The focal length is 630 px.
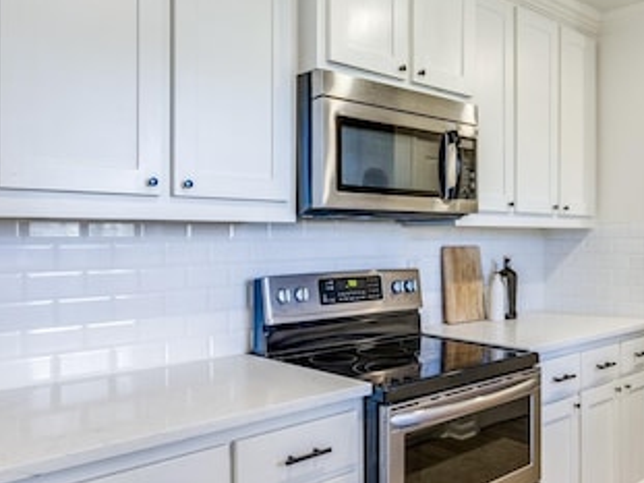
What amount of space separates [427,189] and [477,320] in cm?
101

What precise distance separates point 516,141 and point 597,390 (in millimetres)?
1156

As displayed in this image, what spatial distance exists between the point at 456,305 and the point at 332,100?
1.36 meters

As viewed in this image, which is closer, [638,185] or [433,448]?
[433,448]

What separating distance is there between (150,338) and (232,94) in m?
0.79

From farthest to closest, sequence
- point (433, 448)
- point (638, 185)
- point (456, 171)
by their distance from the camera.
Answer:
point (638, 185)
point (456, 171)
point (433, 448)

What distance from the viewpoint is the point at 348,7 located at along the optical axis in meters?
2.03

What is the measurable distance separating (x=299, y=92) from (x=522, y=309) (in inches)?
77.1

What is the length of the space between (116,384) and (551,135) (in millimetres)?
2244

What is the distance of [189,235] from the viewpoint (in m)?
2.13

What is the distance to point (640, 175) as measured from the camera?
3056mm

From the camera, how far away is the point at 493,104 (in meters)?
2.74

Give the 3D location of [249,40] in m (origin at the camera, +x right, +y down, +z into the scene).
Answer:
(-0.21, -0.60, 1.91)

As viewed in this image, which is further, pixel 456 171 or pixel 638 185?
pixel 638 185

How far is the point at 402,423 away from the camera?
5.79 feet

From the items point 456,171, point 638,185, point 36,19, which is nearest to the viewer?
point 36,19

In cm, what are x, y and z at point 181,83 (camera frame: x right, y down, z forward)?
(-37, -43, 178)

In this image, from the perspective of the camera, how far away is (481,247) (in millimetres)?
3136

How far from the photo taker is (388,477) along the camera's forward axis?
1748 mm

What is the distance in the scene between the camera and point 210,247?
2169 millimetres

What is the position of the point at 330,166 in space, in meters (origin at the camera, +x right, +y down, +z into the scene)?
(0.03, -0.23, 1.99)

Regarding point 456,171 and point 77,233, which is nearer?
point 77,233

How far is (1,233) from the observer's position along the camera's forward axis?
1791 millimetres
